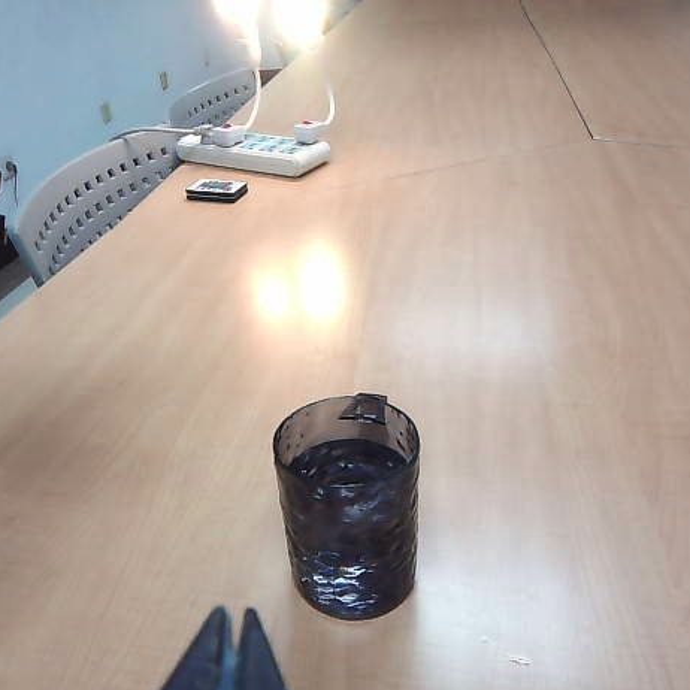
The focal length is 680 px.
<question>In order to align with the cup, should the arm translate left or right? Use a full sentence.</question>
<answer>Relative to my fingers, the cup is on my right.</answer>
<question>Say the depth of the cup. Use a full sentence.</question>
<answer>The distance between the lens and the cup is 0.332 meters.</answer>
